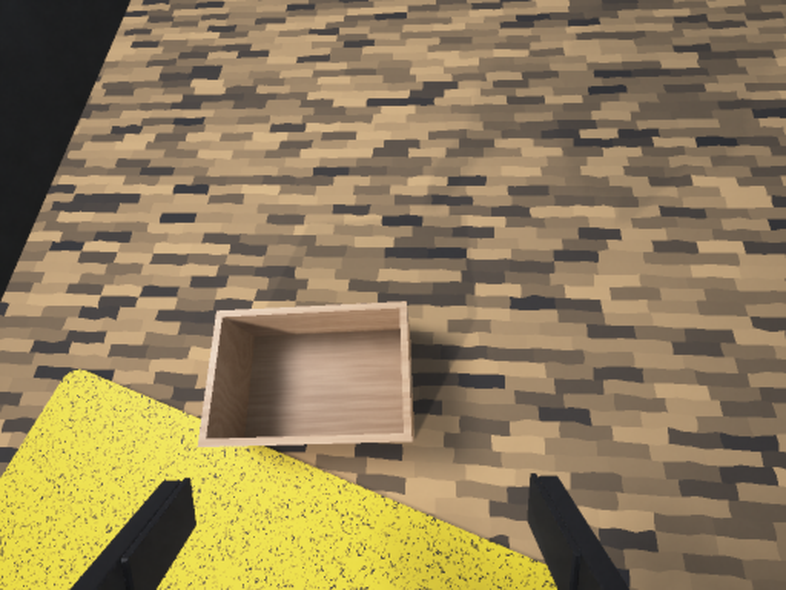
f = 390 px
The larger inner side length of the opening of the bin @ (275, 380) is 9.3 cm.
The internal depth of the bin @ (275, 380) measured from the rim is 4.2 cm.
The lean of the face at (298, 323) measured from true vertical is 0°.
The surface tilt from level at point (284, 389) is 0°.
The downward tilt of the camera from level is 69°.
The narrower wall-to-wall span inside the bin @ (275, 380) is 6.0 cm.
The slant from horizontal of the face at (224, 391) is 90°.
